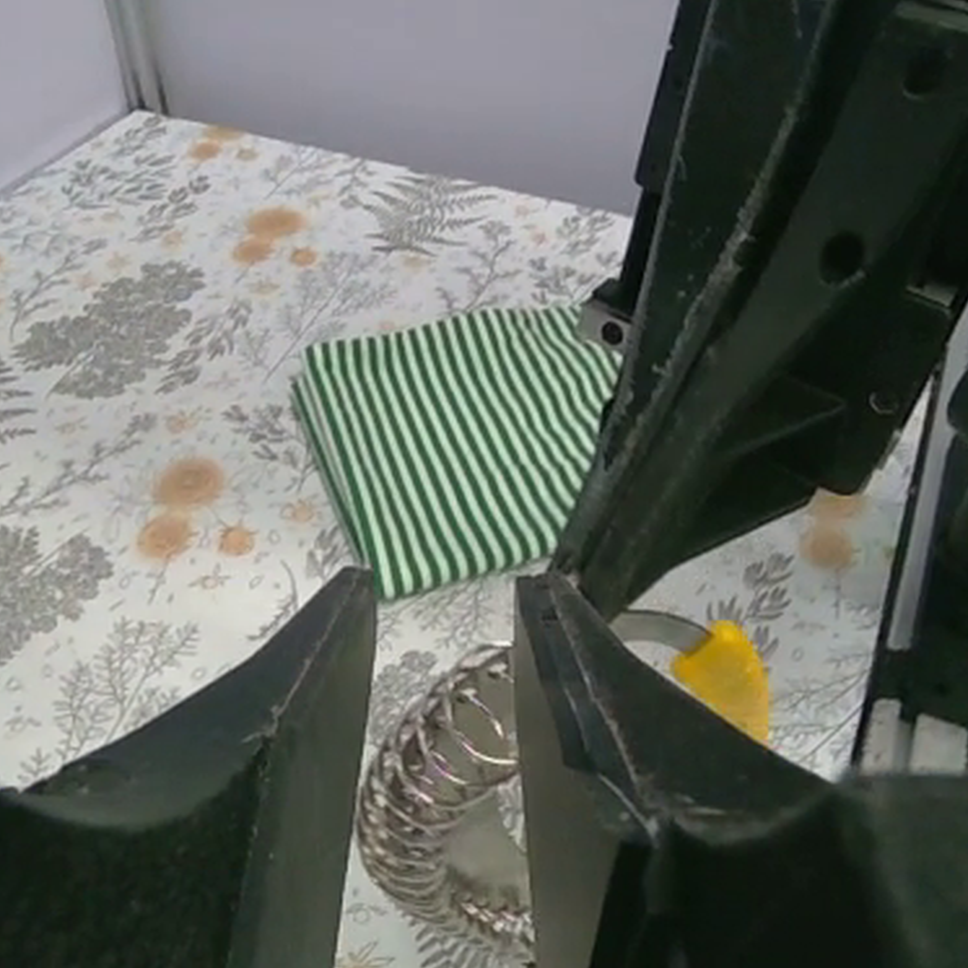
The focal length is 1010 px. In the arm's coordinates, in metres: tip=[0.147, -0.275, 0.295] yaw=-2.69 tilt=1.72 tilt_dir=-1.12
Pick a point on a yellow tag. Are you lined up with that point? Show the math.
Yellow tag: at (725, 673)
Where the gripper would land if lowered straight down: below the picture
Error right in the picture ≈ 0.060 m
Error up in the picture ≈ 0.030 m
Picture right, in the arm's axes = (cos(yaw), sin(yaw)) = (cos(-2.69), sin(-2.69)) = (-0.900, -0.436)
Picture up, in the arm's axes = (-sin(yaw), cos(yaw)) = (0.436, -0.900)
Move = error right × picture right + error up × picture up = 0.060 × (-0.900, -0.436) + 0.030 × (0.436, -0.900) = (-0.041, -0.053) m
New position = tip + move = (0.147, -0.275) + (-0.041, -0.053) = (0.106, -0.328) m
Distance to move = √((-0.041)² + (-0.053)²) = 0.067 m
Lined up (within 0.02 m)? 0.067 ≥ 0.02, so no
